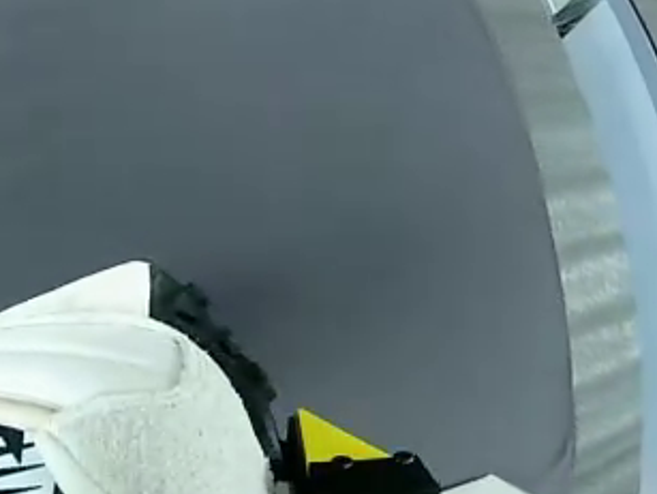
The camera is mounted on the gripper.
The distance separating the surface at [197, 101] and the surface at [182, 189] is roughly 92 mm.
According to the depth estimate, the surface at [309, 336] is 395 mm from the camera.
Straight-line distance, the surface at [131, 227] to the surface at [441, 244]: 292 mm.
